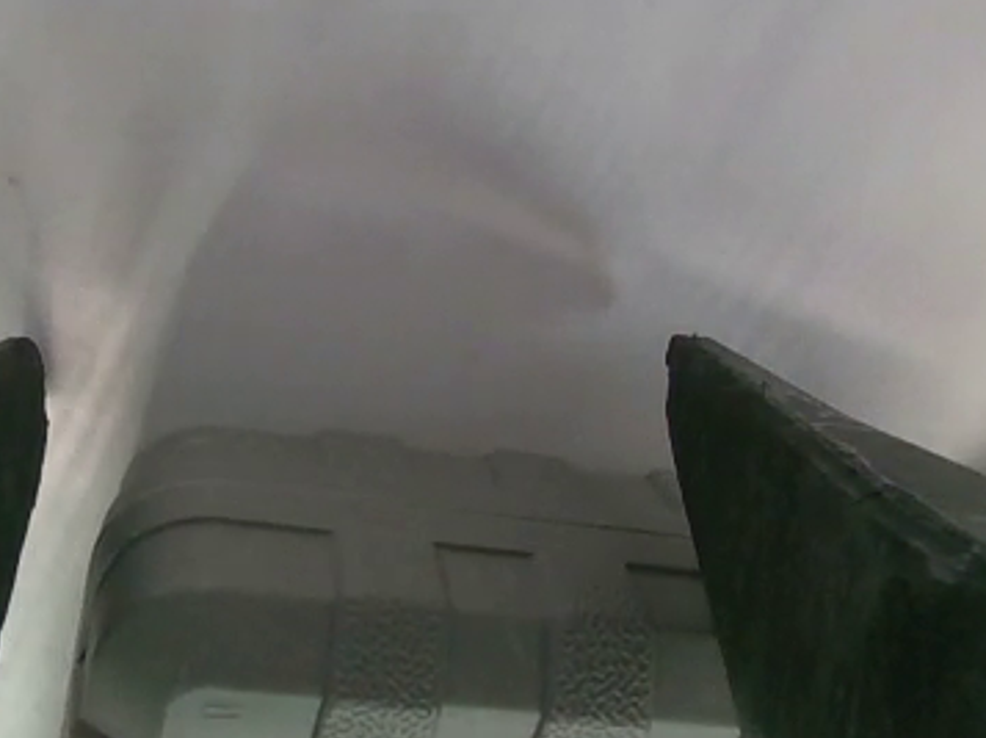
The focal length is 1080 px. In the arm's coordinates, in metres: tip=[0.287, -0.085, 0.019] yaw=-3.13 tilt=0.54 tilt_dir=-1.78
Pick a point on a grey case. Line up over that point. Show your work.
Grey case: pixel (382, 667)
Going straight down, the gripper lands at: (347, 344)
Gap right in the image ≈ 0.000 m
Gap up in the image ≈ -0.026 m
Image right, in the arm's axes = (cos(yaw), sin(yaw)) = (cos(-3.13), sin(-3.13)) = (-1.000, -0.012)
Image up, in the arm's axes = (-sin(yaw), cos(yaw)) = (0.012, -1.000)
Move = gap right × image right + gap up × image up = 0.000 × (-1.000, -0.012) + (-0.026) × (0.012, -1.000) = (0.000, 0.026) m
New position = tip + move = (0.287, -0.085) + (0.000, 0.026) = (0.287, -0.059) m
Distance to move = √(0.000² + 0.026²) = 0.026 m
Lined up already (within 0.02 m)? 0.026 ≥ 0.02, so no
